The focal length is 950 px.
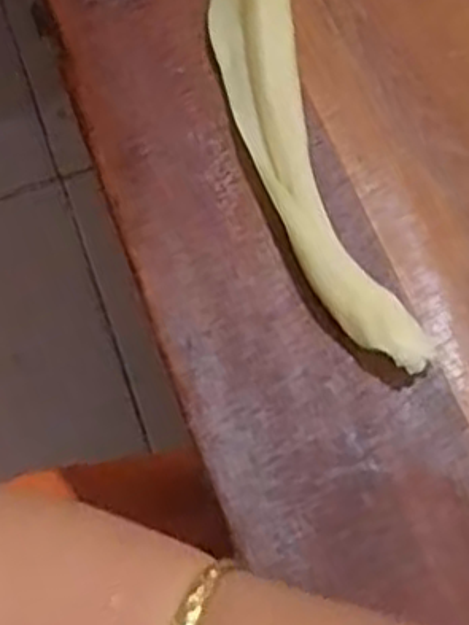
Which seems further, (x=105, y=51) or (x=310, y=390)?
(x=105, y=51)

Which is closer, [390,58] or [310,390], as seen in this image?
[310,390]

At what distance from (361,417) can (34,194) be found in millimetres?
858

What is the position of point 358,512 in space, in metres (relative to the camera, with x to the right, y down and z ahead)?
(0.055, 0.087, 0.439)

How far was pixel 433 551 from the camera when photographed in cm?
43.3

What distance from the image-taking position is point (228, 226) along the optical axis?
1.592ft

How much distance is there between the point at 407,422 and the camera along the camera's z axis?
0.454 metres

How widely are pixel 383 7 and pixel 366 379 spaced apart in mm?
228

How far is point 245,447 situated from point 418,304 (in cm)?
11.3

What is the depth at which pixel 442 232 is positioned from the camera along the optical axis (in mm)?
488

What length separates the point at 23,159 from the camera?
4.163 feet

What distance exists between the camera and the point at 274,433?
447 mm

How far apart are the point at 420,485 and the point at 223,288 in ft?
0.429

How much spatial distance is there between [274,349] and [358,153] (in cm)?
12.0

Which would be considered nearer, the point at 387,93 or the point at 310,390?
the point at 310,390

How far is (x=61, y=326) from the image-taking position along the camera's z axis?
127.8cm

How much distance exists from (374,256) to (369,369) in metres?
0.061

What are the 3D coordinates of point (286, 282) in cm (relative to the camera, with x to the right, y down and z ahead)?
(2.6, -1.5, 47.6)

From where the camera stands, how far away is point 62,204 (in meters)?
1.234

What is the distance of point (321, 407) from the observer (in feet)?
1.486

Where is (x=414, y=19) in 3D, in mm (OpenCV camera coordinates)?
(105, -171, 537)
